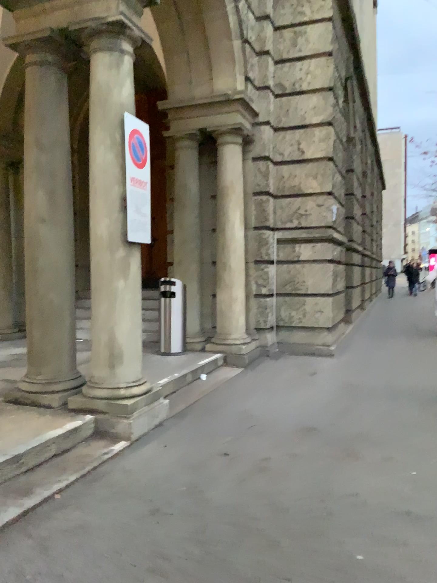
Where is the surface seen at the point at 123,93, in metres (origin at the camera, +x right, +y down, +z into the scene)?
(-0.76, -1.54, 3.89)

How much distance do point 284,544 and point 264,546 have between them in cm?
10

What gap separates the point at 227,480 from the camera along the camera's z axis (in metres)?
3.06

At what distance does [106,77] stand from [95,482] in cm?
301

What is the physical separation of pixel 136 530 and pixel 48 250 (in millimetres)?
2493

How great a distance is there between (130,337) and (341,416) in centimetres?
197

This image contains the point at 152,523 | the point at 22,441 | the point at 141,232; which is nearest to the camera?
the point at 152,523

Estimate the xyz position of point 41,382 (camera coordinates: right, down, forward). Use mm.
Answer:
(-1511, 834, 4141)

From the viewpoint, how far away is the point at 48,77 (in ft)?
13.5

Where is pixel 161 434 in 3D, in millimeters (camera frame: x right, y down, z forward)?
(-444, 1188, 3840)

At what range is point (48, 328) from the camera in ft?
13.7

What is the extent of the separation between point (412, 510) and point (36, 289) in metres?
3.25

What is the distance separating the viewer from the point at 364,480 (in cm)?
306

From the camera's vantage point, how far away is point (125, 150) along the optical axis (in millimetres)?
3865

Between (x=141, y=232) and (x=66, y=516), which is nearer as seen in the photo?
(x=66, y=516)

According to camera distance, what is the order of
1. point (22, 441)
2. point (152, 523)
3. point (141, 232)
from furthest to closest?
point (141, 232) → point (22, 441) → point (152, 523)

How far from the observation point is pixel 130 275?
391 centimetres

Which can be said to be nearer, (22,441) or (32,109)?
(22,441)

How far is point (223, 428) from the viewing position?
4.02 meters

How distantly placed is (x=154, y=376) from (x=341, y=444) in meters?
1.69

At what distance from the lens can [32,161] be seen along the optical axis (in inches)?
160

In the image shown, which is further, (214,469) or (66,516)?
(214,469)

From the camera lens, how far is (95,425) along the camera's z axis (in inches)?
149
